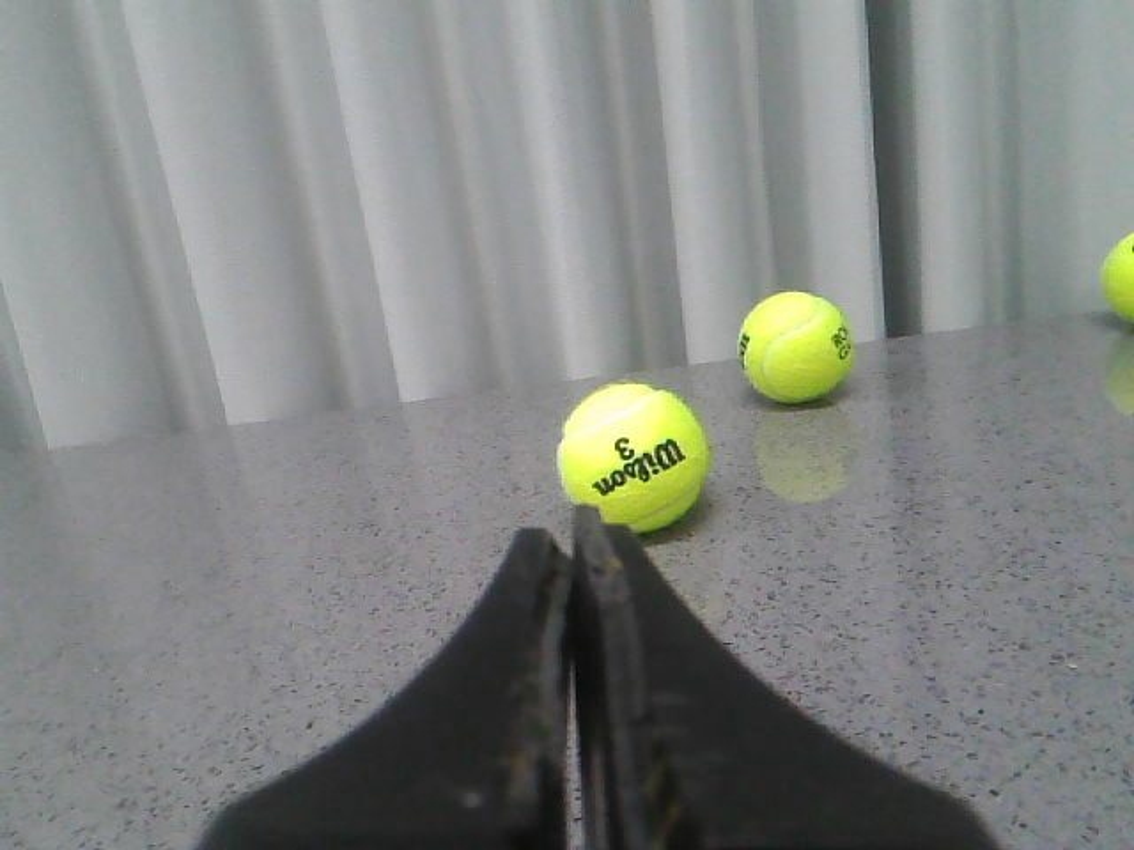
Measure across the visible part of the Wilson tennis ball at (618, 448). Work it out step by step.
Actual span ≈ 6.5 cm
Edge pixels: (564, 428), (703, 480)
Span in the image = √((703 − 564)² + (480 − 428)²) = 148 px
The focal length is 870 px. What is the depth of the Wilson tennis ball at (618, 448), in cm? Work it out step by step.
Depth = focal length × actual span / span in the image = 870 × 6.5 / 148 = 38.2 cm
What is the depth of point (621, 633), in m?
0.088
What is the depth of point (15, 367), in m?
0.689
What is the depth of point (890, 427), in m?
0.472
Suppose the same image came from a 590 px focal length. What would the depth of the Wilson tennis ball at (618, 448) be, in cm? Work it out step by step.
Depth = focal length × actual span / span in the image = 590 × 6.5 / 148 = 25.9 cm
